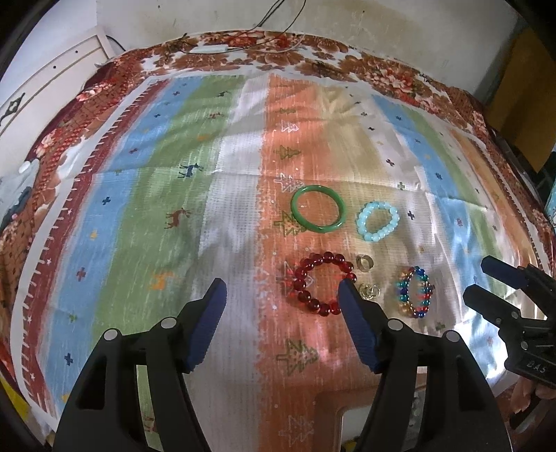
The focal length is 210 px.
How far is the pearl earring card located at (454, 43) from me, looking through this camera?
I can't spot any pearl earring card.

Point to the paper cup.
This image doesn't seem to have a paper cup in it.

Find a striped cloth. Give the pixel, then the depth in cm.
(146, 208), 24.1 centimetres

